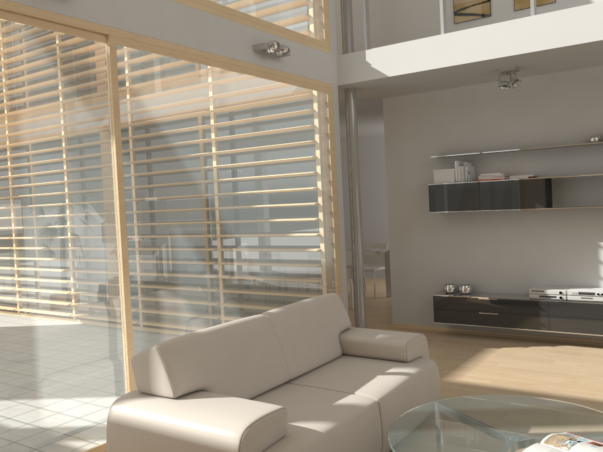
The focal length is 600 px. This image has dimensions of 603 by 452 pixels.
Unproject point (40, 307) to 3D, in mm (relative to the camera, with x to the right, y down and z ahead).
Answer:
(-1472, 457, 3403)

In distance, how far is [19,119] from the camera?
131 inches

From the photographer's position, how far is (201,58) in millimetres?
4454

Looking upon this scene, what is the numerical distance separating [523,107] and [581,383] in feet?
9.30

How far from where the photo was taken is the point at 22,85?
3.34m

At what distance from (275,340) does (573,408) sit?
171 cm

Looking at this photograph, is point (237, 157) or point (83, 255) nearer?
point (83, 255)

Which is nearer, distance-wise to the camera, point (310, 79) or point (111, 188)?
point (111, 188)

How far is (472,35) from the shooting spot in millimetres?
5235

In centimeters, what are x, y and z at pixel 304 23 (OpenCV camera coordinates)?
(3, -190, 558)

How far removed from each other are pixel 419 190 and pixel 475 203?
827 mm

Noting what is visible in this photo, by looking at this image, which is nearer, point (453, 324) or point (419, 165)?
point (453, 324)

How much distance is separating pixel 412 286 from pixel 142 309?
12.3 feet

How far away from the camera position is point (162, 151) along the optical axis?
4.12 m

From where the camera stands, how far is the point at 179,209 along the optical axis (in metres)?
4.25

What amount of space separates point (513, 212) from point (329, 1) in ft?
9.42

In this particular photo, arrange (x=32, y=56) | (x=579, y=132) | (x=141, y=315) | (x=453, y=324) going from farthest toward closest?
(x=453, y=324), (x=579, y=132), (x=141, y=315), (x=32, y=56)

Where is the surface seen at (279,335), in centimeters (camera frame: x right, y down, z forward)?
(-14, 69, 375)

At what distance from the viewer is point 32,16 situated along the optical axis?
3375mm

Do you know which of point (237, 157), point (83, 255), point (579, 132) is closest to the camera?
point (83, 255)

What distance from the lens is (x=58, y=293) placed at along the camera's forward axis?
3498mm

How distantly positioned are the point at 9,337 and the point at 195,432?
1251 millimetres

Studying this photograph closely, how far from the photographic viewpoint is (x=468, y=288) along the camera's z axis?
636 centimetres
